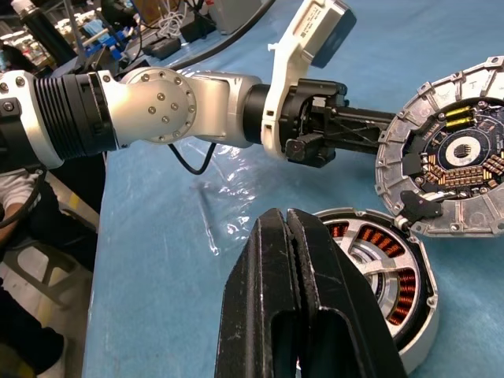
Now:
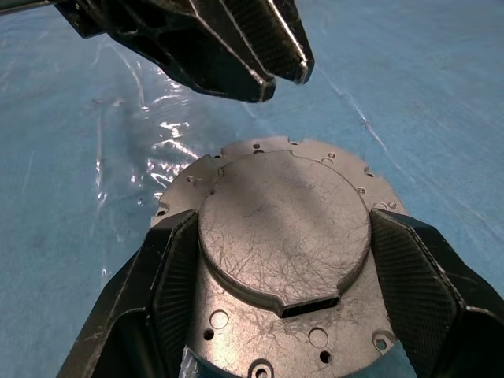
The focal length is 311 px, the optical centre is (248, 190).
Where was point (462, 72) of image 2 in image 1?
hidden
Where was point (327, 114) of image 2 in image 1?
hidden
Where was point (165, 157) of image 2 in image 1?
[250, 214]
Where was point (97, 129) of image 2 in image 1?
[199, 207]
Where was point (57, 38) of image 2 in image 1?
[151, 150]
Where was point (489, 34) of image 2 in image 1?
[485, 32]
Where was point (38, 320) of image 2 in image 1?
[204, 334]
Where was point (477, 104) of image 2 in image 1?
hidden
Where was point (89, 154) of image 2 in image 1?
[200, 225]
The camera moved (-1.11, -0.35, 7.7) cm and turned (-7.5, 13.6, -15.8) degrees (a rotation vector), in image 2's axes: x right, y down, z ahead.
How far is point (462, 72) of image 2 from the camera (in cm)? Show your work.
Match in image 1: hidden, so can't triangulate
Depth: about 24.5 cm
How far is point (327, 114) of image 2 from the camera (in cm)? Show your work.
Match in image 1: hidden, so can't triangulate
Depth: about 21.6 cm
